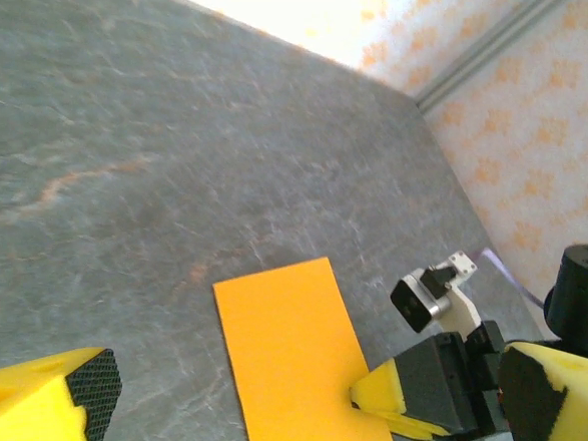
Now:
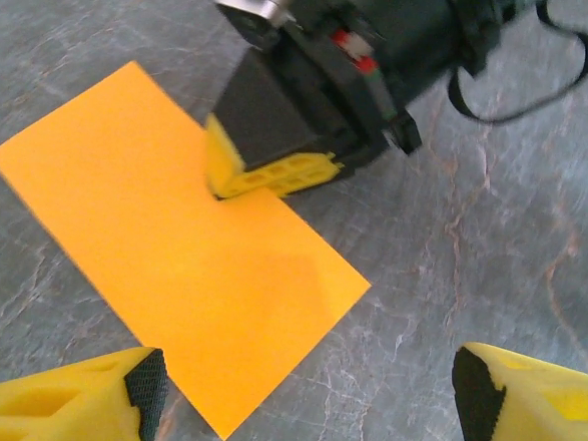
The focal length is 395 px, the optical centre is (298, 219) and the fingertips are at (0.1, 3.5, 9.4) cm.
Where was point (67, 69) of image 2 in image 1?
[268, 245]
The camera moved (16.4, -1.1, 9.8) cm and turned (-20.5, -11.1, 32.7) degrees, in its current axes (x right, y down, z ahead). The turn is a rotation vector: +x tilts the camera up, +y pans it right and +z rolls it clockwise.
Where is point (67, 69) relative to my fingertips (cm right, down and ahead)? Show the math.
Same point in image 1: (268, 245)
Lens distortion: small
Corrected for the turn = (268, 245) rotated by (20.5, 11.1, -32.7) degrees = (320, 98)
Shift in x = 320 − 67 = 253 px
Pixels from centre = 320 − 298 = 22 px
Depth = (focal length × move right − pixels from centre × move ahead) ÷ shift = (395 × 16.4 − 22 × 9.8) ÷ 253 = (6478 − 215.6) ÷ 253 = 6262.4 ÷ 253 = 24.8 cm
Right of the camera ≈ -14.7 cm
Down from the camera ≈ -9.5 cm
From the fingertips = (right, down, depth) − fingertips = (-14.7, -9.5, 24.8) − (0.1, 3.5, 9.4) = (-14.8, -13.0, 15.4) cm
Would closing now pinch that exact spot? no
